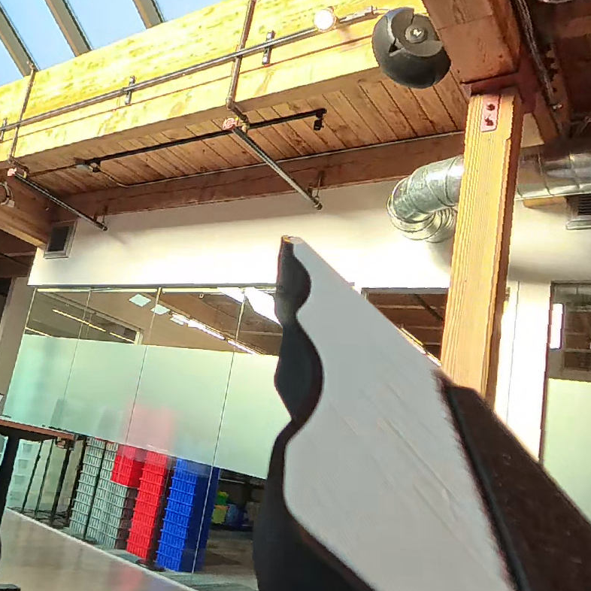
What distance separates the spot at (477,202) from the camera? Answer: ~298 centimeters
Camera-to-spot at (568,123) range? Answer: ~410 centimeters
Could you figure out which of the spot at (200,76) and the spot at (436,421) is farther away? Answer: the spot at (200,76)
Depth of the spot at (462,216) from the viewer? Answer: ~298 centimeters
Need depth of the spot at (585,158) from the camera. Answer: ~325 centimeters
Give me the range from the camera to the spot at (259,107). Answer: ~387 centimeters
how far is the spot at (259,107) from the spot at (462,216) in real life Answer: ~154 centimeters
